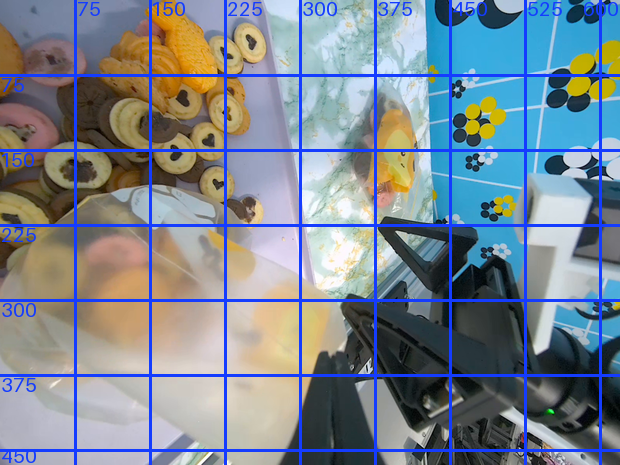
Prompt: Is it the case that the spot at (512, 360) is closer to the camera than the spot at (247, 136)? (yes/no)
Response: yes

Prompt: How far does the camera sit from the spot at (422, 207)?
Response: 54.7 centimetres

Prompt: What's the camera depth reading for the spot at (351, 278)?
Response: 42.1 centimetres

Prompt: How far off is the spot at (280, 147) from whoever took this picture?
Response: 28.8 centimetres

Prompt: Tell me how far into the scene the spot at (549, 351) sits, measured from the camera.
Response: 15.2 centimetres

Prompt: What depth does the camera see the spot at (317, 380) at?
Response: 8.0 centimetres

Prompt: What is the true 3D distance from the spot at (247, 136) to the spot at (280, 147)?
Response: 4.0 centimetres

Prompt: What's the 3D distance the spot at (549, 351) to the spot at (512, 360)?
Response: 4.8 centimetres

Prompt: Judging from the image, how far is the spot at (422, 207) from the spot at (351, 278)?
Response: 24.8 centimetres

